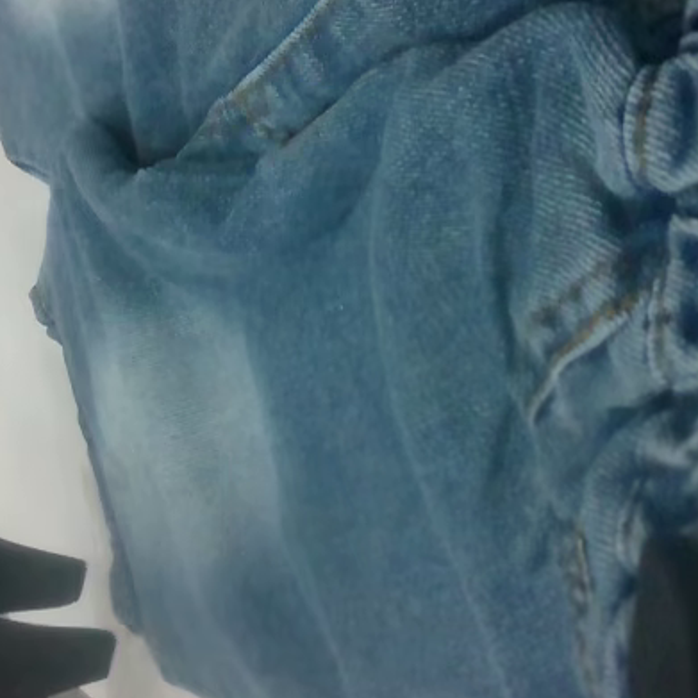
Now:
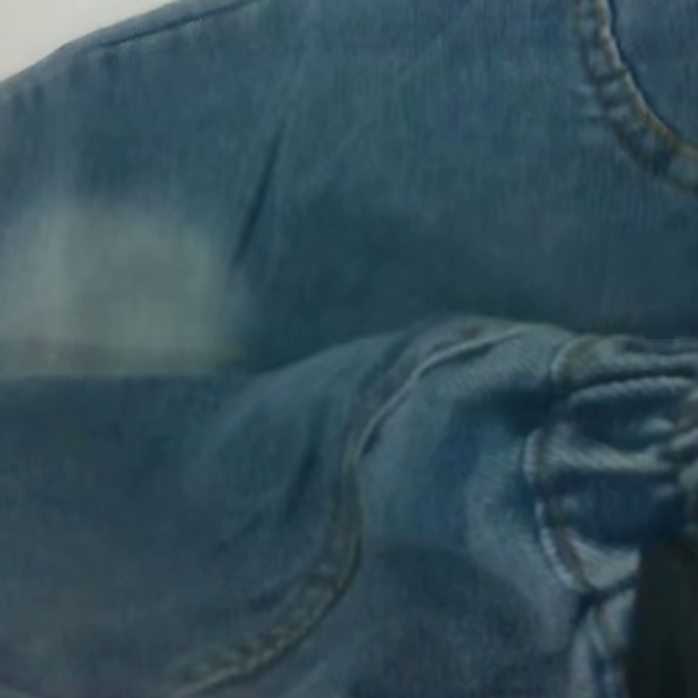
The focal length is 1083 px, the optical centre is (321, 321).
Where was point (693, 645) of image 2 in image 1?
on the gripper
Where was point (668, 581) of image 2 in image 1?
on the gripper
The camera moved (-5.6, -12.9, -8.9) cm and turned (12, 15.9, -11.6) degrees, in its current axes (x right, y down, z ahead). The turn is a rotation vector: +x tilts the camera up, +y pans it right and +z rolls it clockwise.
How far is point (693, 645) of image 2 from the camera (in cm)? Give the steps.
In image 1: it moves with the camera, so can't triangulate
Estimated depth ≈ 9.9 cm
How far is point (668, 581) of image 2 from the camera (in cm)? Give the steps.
In image 1: it moves with the camera, so can't triangulate
Estimated depth ≈ 11.2 cm
